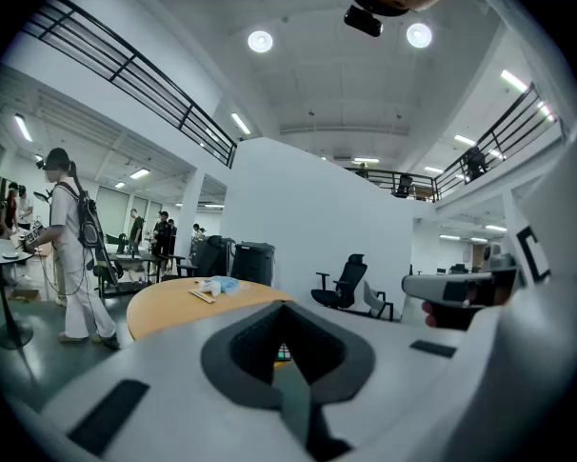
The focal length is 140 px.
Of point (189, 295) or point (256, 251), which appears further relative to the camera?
point (256, 251)

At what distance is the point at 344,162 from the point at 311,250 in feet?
18.579

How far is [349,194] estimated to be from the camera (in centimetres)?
251.2

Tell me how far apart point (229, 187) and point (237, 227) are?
1.035 m

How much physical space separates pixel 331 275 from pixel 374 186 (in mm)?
1847

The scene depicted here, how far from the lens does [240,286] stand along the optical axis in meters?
1.048

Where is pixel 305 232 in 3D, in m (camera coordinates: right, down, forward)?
(0.304, 0.035, 2.601)

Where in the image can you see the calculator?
[281, 352]

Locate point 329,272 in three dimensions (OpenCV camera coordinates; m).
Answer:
(0.725, 0.734, 2.412)

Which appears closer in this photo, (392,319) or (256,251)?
(392,319)

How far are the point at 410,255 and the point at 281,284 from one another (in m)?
2.431

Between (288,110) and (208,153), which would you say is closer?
(208,153)

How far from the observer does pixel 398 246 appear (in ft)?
7.244

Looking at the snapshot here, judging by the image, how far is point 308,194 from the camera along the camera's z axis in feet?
8.807

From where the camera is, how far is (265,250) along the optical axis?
2.077 meters

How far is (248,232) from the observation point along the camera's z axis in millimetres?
2854

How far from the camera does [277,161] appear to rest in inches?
115.69

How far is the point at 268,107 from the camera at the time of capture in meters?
4.219
